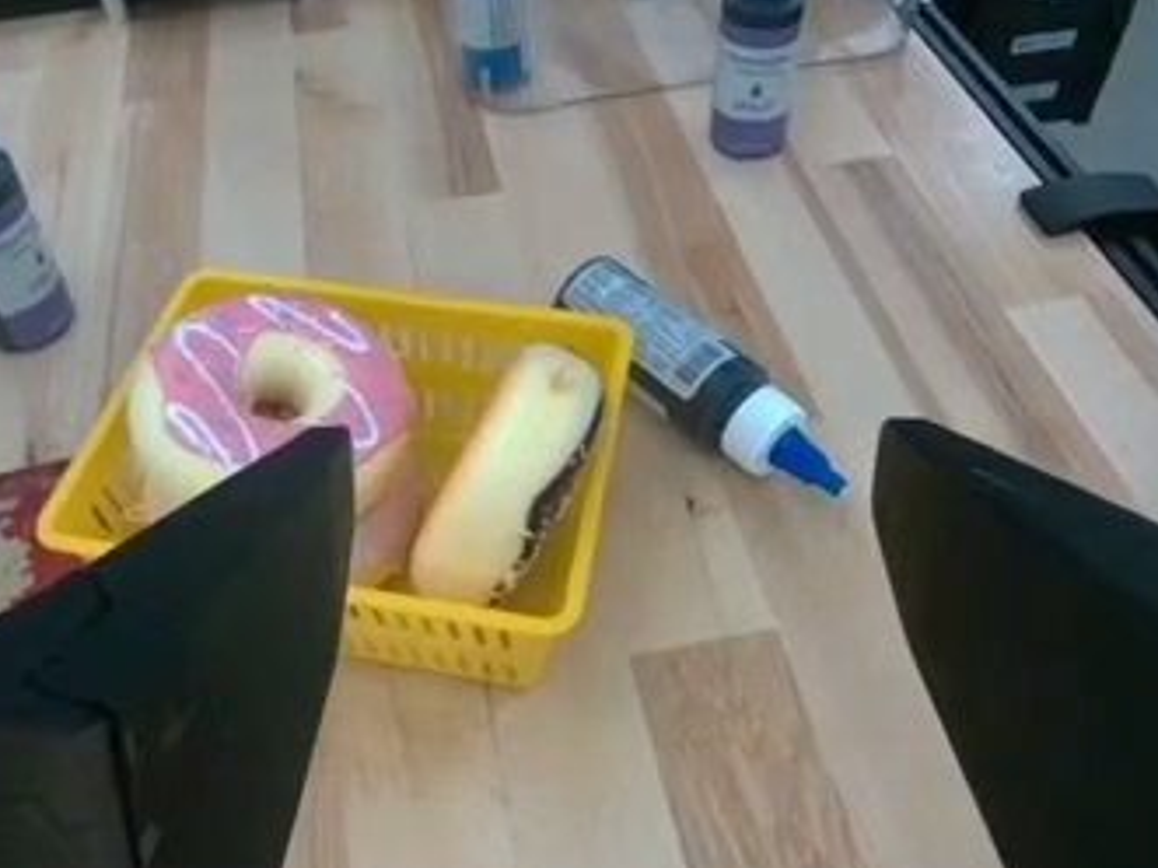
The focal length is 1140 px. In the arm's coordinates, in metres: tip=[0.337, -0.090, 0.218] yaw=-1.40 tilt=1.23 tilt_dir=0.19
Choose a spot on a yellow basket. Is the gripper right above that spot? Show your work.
Yellow basket: at (407, 631)
Going straight down, the gripper lands: below the picture
Gap right in the picture ≈ -0.053 m
Gap up in the picture ≈ 0.104 m
Picture right, in the arm's axes = (cos(yaw), sin(yaw)) = (cos(-1.40), sin(-1.40)) = (0.170, -0.985)
Picture up, in the arm's axes = (-sin(yaw), cos(yaw)) = (0.985, 0.170)
Move = gap right × picture right + gap up × picture up = -0.053 × (0.170, -0.985) + 0.104 × (0.985, 0.170) = (0.093, 0.070) m
Target = tip + move = (0.337, -0.090) + (0.093, 0.070) = (0.430, -0.020) m
Length of the move = √(0.093² + 0.070²) = 0.116 m
Lined up (within 0.02 m)? 0.116 ≥ 0.02, so no
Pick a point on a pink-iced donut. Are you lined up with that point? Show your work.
Pink-iced donut: at (274, 393)
Going straight down, the gripper lands: below the picture
Gap right in the picture ≈ -0.096 m
Gap up in the picture ≈ 0.171 m
Picture right, in the arm's axes = (cos(yaw), sin(yaw)) = (cos(-1.40), sin(-1.40)) = (0.170, -0.985)
Picture up, in the arm's axes = (-sin(yaw), cos(yaw)) = (0.985, 0.170)
Move = gap right × picture right + gap up × picture up = -0.096 × (0.170, -0.985) + 0.171 × (0.985, 0.170) = (0.152, 0.124) m
Target = tip + move = (0.337, -0.090) + (0.152, 0.124) = (0.489, 0.034) m
Length of the move = √(0.152² + 0.124²) = 0.196 m
Lined up (within 0.02 m)? 0.196 ≥ 0.02, so no
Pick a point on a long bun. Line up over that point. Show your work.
Long bun: at (498, 474)
Going straight down, the gripper lands: below the picture
Gap right in the picture ≈ -0.026 m
Gap up in the picture ≈ 0.125 m
Picture right, in the arm's axes = (cos(yaw), sin(yaw)) = (cos(-1.40), sin(-1.40)) = (0.170, -0.985)
Picture up, in the arm's axes = (-sin(yaw), cos(yaw)) = (0.985, 0.170)
Move = gap right × picture right + gap up × picture up = -0.026 × (0.170, -0.985) + 0.125 × (0.985, 0.170) = (0.119, 0.047) m
Target = tip + move = (0.337, -0.090) + (0.119, 0.047) = (0.456, -0.043) m
Length of the move = √(0.119² + 0.047²) = 0.128 m
Lined up before the move (within 0.02 m)? 0.128 ≥ 0.02, so no
